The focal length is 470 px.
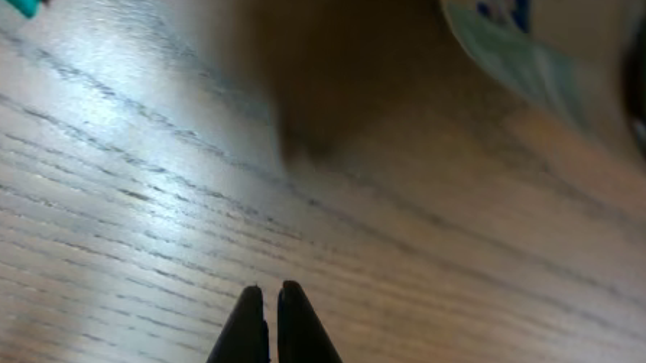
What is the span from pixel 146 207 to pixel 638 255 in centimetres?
14.0

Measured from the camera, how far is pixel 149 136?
0.11 metres

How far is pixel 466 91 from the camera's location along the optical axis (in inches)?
4.54

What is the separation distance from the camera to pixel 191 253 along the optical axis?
0.13 meters

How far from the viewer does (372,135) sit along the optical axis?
0.12m

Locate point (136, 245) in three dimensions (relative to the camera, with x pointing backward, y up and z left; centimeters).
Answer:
(-12.5, -1.8, 5.2)

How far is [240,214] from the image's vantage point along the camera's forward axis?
124mm

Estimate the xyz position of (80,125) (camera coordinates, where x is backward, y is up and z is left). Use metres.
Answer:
(-0.106, 0.014, 0.059)

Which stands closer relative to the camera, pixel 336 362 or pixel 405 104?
pixel 336 362

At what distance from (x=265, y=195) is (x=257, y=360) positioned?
0.196 ft

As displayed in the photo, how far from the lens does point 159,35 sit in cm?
9.9

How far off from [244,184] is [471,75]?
61 mm

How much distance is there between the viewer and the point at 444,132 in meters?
0.12

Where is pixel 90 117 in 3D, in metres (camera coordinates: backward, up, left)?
(-0.106, 0.015, 0.056)

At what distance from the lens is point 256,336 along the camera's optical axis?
0.239 ft

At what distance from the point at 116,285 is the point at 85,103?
56 mm

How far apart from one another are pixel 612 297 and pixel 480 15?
0.375ft

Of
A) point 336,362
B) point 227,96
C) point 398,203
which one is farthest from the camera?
point 398,203

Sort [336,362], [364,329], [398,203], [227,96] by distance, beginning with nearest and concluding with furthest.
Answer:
[336,362] < [227,96] < [398,203] < [364,329]

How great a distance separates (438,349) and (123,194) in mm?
110

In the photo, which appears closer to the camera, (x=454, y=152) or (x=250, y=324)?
(x=250, y=324)

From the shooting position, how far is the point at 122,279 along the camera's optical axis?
0.13 metres
